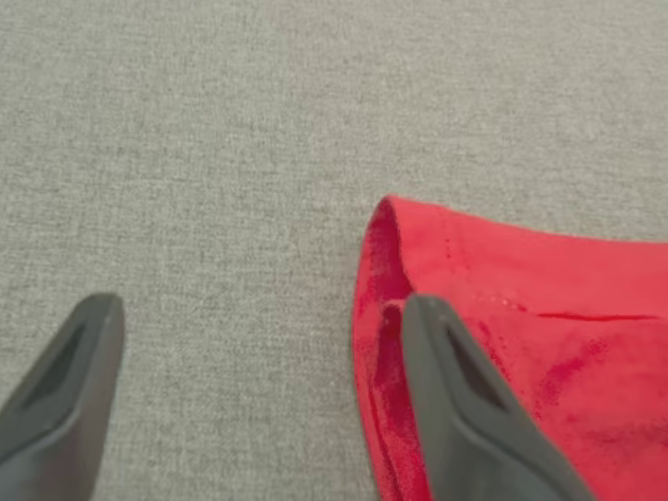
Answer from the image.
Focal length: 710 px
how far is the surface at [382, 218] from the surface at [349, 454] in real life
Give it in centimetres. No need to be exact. 7 centimetres.
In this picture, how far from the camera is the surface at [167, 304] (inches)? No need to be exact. 7 inches.
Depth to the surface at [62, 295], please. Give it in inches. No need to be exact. 7 inches.
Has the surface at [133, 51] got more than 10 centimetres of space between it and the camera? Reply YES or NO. YES.
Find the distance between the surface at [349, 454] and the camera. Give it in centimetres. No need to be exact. 16 centimetres.
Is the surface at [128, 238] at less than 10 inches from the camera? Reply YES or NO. YES.
